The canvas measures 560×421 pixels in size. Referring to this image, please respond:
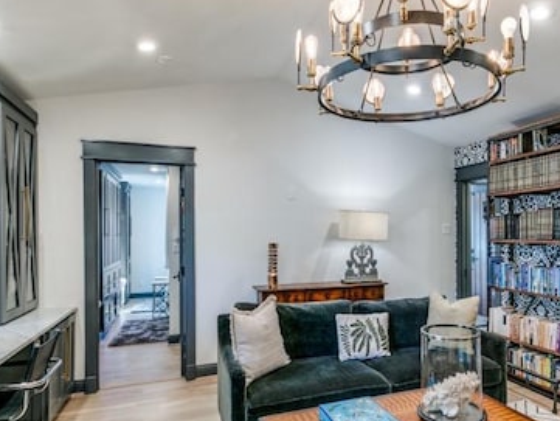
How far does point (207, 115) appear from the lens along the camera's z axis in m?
4.75

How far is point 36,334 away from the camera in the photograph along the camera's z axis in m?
3.16

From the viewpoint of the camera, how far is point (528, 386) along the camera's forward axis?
378cm

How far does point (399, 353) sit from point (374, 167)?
2.52 meters

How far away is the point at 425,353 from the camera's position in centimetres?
218

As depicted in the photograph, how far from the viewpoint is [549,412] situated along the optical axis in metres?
3.21

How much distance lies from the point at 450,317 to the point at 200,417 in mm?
2098

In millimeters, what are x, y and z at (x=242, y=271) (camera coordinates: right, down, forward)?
(-358, 646, 4764)

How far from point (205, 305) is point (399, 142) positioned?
115 inches

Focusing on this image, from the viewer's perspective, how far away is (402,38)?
216cm

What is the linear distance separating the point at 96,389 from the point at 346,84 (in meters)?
3.71

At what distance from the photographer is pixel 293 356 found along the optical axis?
3.28 metres

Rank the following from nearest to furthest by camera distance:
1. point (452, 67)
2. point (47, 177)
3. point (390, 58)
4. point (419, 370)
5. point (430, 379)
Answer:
point (390, 58)
point (430, 379)
point (419, 370)
point (452, 67)
point (47, 177)

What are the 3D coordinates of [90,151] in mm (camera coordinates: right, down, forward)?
(-1690, -526, 4416)

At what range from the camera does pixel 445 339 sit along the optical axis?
2114mm

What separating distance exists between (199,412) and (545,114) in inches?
157

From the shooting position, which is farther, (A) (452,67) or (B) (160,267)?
(B) (160,267)

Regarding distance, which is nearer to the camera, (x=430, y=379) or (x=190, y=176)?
(x=430, y=379)

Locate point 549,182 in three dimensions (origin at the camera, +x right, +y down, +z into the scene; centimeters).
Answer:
(237, -25, 363)

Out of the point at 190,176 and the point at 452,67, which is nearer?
the point at 452,67

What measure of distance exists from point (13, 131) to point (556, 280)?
4.58m

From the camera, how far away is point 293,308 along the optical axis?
3.44 meters

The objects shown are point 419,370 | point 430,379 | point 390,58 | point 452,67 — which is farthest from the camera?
point 452,67
